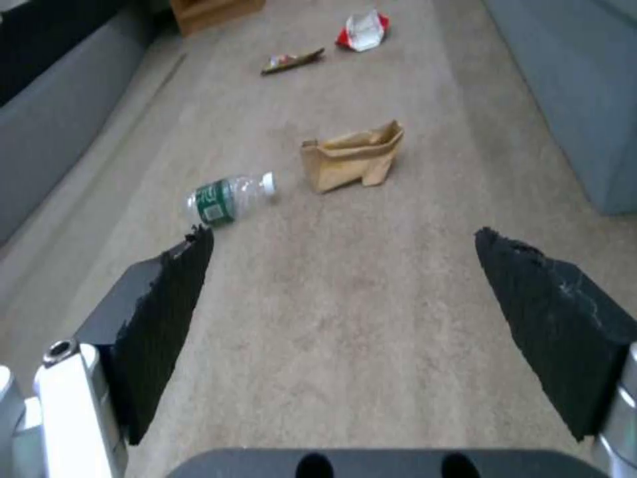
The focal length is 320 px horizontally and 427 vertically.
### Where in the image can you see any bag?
(352,159)

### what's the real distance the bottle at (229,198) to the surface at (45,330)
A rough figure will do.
39 centimeters.

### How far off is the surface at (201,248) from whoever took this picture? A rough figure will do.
11 centimeters.

